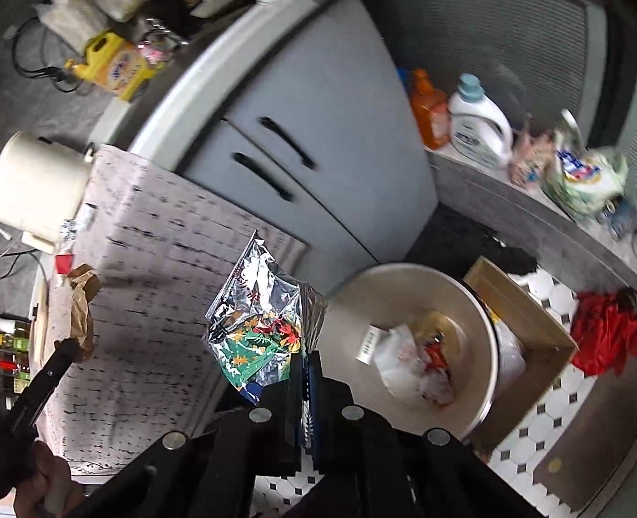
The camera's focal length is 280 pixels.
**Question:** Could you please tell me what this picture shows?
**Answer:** A black gripper holds a shiny foil wrapper in a cluttered kitchen, near a round bin with some rubbish in it.

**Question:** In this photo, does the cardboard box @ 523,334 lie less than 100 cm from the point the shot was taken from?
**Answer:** Yes

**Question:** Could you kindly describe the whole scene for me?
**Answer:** The view is a tilted look at a kitchen area with grey cabinets, a table with a marked whitish cover, and a patterned tile floor. A black gripper holds a colourful foil wrapper near a round bin, with an open cardboard box beside it. Bottles and plastic bags sit on a ledge, and a hand is visible in the lower left corner.

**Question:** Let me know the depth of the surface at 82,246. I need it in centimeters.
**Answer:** 31.6 cm

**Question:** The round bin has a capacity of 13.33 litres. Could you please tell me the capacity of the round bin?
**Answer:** 13.33 litres

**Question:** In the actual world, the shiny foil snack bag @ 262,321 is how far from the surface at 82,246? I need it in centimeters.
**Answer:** 38.3 cm

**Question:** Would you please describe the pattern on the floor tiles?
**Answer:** The floor tiles are white with small dark shapes repeated across them.

